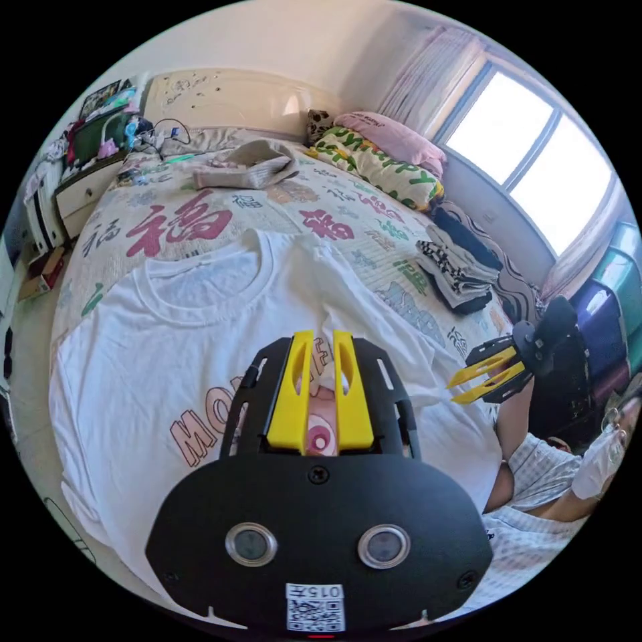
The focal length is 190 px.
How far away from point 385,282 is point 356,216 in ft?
0.887

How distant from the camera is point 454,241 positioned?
1.232ft

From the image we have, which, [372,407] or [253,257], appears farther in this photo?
[253,257]

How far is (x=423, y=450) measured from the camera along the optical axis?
203mm

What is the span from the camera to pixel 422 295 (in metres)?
0.390

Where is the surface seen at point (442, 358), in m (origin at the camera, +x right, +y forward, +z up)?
(0.223, 0.309, -0.058)

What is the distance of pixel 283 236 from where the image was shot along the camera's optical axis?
31.9cm

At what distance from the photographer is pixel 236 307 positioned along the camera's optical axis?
8.42 inches

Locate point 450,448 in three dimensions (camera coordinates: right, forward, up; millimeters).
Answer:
(199, 219, -191)

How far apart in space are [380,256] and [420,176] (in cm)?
96.7

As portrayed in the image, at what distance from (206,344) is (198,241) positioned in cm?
18.9

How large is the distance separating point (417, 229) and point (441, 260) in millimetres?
397

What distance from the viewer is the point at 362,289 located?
0.277 metres

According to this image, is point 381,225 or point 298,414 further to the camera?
point 381,225

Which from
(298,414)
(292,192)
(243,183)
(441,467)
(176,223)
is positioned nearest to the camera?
(298,414)

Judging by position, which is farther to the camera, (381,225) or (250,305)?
(381,225)

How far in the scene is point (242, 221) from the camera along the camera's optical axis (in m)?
0.303

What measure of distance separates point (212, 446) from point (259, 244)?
11.14 inches

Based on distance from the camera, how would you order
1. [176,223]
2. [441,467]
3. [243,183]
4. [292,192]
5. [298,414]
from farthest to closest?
[292,192], [243,183], [176,223], [441,467], [298,414]

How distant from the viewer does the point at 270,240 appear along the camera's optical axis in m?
0.298

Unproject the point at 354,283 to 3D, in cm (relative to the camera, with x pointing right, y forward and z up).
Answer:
(4.6, 27.4, 6.5)

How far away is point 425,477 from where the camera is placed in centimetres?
4.2

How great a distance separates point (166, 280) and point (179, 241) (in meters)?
0.095
